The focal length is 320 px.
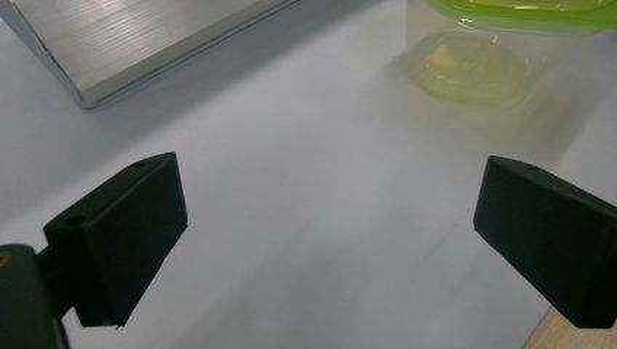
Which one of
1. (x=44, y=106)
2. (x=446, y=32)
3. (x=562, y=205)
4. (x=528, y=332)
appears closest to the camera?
(x=562, y=205)

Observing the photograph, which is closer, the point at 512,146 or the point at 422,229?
the point at 422,229

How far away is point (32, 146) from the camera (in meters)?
0.180

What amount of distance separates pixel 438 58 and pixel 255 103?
12.4 cm

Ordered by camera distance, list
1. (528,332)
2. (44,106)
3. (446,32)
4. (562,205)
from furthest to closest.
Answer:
1. (446,32)
2. (44,106)
3. (528,332)
4. (562,205)

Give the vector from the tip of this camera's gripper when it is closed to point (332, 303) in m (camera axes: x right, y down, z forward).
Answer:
(0.000, 0.050, 0.016)

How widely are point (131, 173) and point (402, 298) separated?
0.108 metres

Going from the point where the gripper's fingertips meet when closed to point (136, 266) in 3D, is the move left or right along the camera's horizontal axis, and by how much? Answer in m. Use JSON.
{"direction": "left", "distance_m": 0.051}

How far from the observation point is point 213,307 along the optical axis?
0.129m

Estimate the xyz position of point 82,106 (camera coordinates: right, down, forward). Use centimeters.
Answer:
(-14.1, -4.2, 19.5)

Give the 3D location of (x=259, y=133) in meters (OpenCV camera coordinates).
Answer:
(-0.028, -0.024, 0.179)

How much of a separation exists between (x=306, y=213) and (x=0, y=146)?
182mm

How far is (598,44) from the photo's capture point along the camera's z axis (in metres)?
0.210

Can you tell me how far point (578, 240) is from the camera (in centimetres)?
6.4

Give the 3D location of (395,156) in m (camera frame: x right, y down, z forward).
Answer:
(0.046, -0.010, 0.167)

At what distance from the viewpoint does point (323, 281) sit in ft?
0.436

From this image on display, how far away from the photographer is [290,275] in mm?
135

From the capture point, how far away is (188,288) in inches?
5.25

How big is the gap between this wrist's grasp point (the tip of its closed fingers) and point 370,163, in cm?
5.8

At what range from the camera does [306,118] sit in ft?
0.602

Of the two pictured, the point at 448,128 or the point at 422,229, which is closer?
the point at 422,229

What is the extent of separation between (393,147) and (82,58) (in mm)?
200

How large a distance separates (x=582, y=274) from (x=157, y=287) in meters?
0.142

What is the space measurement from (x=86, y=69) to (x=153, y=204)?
0.165 meters

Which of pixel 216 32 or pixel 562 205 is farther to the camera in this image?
pixel 216 32

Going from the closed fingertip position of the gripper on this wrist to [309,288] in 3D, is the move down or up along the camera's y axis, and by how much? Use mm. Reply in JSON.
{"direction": "down", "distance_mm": 45}

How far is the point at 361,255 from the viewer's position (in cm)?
13.8
